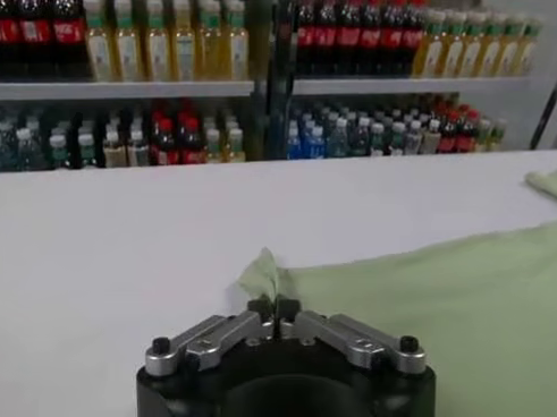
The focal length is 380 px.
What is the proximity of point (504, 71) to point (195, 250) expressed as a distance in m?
1.406

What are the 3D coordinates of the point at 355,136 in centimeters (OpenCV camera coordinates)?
(25.0, -23.6, 125.4)

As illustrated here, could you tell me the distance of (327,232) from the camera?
31.3cm

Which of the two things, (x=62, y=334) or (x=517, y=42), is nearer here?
(x=62, y=334)

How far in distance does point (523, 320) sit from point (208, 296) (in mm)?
208

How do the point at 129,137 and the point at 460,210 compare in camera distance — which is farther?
the point at 129,137

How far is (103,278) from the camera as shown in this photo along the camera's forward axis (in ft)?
0.782

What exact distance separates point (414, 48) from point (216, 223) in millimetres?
1119

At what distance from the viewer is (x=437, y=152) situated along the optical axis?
1.381 metres

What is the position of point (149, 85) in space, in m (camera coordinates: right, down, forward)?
(-0.339, -0.322, 0.959)

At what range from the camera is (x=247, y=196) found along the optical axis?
0.349 m

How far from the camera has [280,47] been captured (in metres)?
0.953

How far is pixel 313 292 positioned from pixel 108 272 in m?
0.140

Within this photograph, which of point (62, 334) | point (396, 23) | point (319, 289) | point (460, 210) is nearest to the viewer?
point (62, 334)

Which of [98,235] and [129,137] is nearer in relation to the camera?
[98,235]

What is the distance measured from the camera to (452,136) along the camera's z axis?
1.352m

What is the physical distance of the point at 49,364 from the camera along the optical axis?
0.593 feet

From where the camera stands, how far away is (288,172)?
1.302ft

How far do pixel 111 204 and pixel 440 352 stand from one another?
27.2 cm

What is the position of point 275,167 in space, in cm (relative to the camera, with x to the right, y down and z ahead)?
(-0.5, -4.4, 40.6)

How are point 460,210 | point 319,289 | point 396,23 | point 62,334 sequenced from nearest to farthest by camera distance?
point 62,334, point 319,289, point 460,210, point 396,23

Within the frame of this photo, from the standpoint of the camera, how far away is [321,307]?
0.260 meters

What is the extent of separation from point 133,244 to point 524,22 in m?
1.454
